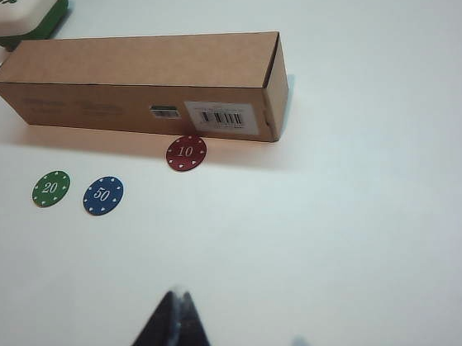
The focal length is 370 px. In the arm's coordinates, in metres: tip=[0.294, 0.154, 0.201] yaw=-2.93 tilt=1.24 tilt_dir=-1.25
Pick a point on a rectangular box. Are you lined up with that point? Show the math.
Rectangular box: at (135, 73)
Going straight down, the gripper lands: below the image
Gap right in the image ≈ -0.096 m
Gap up in the image ≈ 0.222 m
Image right, in the arm's axes = (cos(yaw), sin(yaw)) = (cos(-2.93), sin(-2.93)) = (-0.978, -0.210)
Image up, in the arm's axes = (-sin(yaw), cos(yaw)) = (0.210, -0.978)
Move = gap right * image right + gap up * image up = -0.096 * (-0.978, -0.210) + 0.222 * (0.210, -0.978) = (0.141, -0.197) m
Goal = tip + move = (0.294, 0.154) + (0.141, -0.197) = (0.435, -0.043) m
Length of the move = sqrt(0.141^2 + (-0.197)^2) = 0.242 m
Lined up (within 0.02 m)? 0.242 >= 0.02, so no
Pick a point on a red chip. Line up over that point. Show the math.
Red chip: at (185, 154)
Going straight down, the gripper lands: below the image
Gap right in the image ≈ -0.071 m
Gap up in the image ≈ 0.180 m
Image right, in the arm's axes = (cos(yaw), sin(yaw)) = (cos(-2.93), sin(-2.93)) = (-0.978, -0.210)
Image up, in the arm's axes = (-sin(yaw), cos(yaw)) = (0.210, -0.978)
Move = gap right * image right + gap up * image up = -0.071 * (-0.978, -0.210) + 0.180 * (0.210, -0.978) = (0.107, -0.161) m
Goal = tip + move = (0.294, 0.154) + (0.107, -0.161) = (0.401, -0.007) m
Length of the move = sqrt(0.107^2 + (-0.161)^2) = 0.193 m
Already lined up (within 0.02 m)? 0.193 >= 0.02, so no
